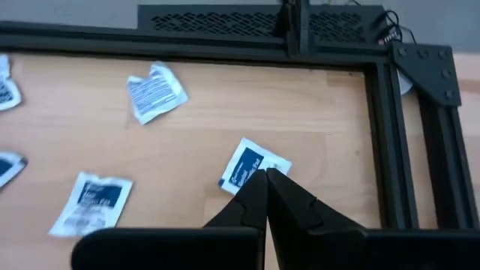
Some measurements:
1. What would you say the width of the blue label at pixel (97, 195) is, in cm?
1.5 cm
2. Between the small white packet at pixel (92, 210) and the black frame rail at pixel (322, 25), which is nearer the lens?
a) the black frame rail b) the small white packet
b) the small white packet
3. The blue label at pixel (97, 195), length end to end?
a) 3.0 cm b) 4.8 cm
a) 3.0 cm
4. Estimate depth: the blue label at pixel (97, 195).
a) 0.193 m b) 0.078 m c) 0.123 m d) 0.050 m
a) 0.193 m
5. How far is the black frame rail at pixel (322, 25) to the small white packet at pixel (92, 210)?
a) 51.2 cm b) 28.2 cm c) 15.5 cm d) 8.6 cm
b) 28.2 cm
